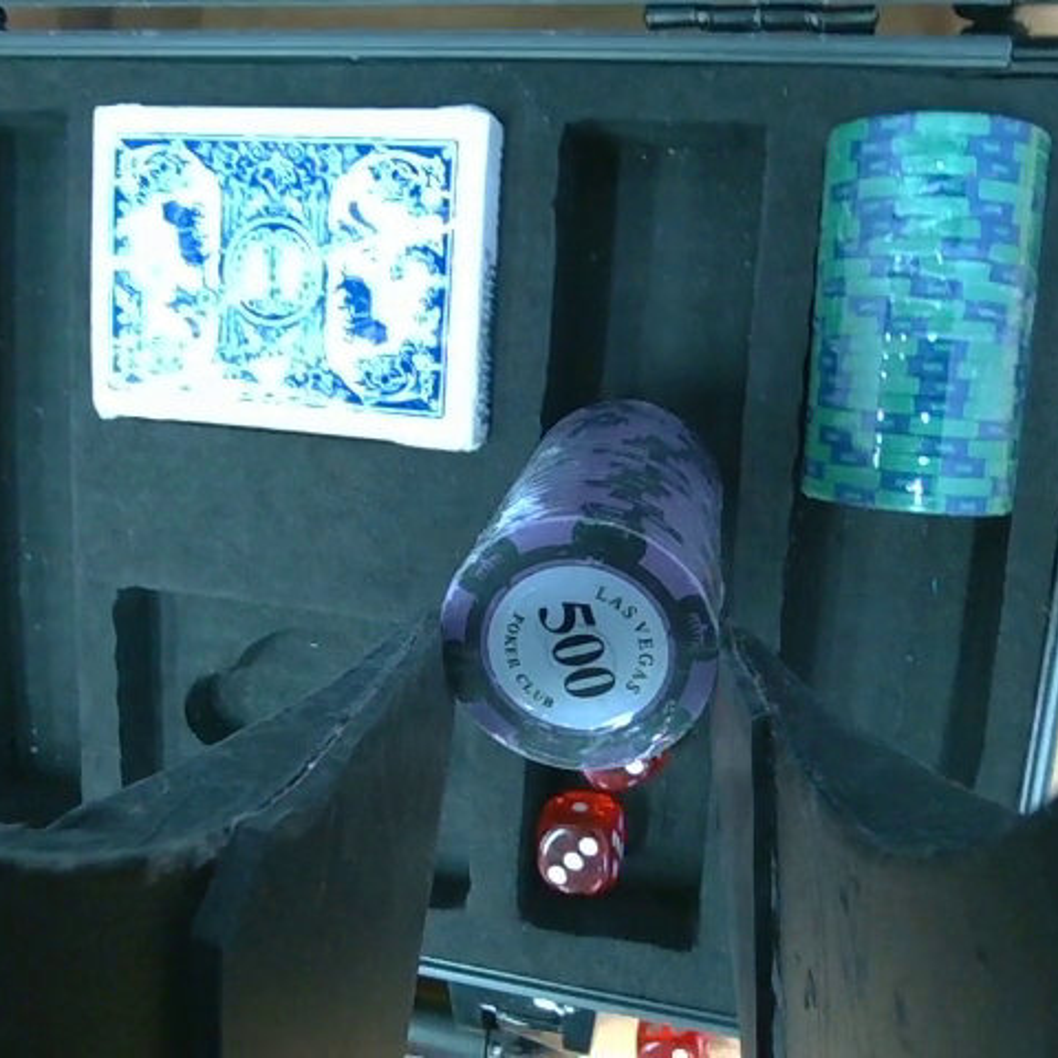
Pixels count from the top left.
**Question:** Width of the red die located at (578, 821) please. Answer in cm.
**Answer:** 1.9 cm

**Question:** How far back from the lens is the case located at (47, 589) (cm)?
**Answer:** 25.3 cm

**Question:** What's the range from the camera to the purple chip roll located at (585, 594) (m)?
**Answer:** 0.128 m

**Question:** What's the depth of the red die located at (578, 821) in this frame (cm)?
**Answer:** 21.4 cm

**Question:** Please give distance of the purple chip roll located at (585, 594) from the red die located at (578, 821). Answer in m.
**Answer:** 0.104 m

